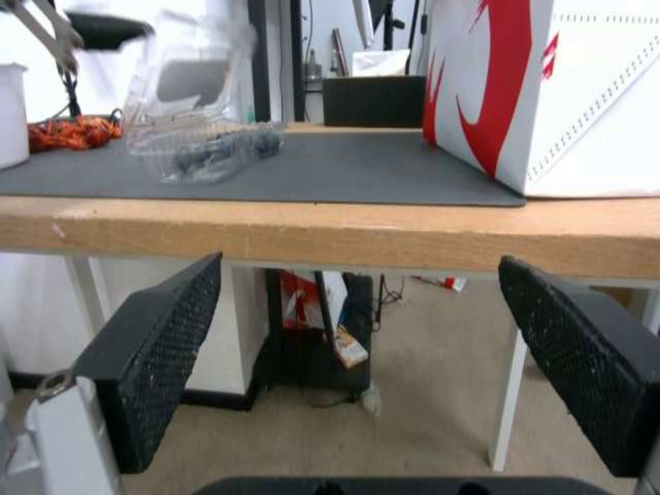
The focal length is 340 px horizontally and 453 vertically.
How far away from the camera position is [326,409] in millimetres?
1163

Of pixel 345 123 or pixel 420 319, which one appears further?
pixel 420 319

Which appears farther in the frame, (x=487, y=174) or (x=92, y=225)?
(x=487, y=174)

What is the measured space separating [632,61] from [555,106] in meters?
0.058

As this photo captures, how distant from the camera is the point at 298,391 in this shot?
1228 millimetres

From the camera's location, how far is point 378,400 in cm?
116.8

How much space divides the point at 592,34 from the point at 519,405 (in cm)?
116.8

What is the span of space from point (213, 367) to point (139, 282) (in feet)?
1.073

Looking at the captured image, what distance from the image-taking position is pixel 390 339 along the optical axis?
4.790 feet

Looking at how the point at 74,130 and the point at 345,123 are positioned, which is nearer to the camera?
the point at 74,130

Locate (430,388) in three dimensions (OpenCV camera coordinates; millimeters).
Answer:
(365, 381, 1232)

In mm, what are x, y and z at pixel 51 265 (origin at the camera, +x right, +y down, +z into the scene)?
(-963, 33, 1126)

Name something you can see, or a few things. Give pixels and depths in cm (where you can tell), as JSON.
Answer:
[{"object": "container", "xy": [205, 148]}, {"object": "bag", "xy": [551, 89], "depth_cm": 24.0}]

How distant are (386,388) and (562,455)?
0.556m

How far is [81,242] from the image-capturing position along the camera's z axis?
26.2 centimetres

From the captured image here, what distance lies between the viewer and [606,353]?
7.4 centimetres

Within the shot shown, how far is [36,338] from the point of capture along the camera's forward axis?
1224 millimetres

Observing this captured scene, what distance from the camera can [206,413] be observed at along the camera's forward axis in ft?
3.796
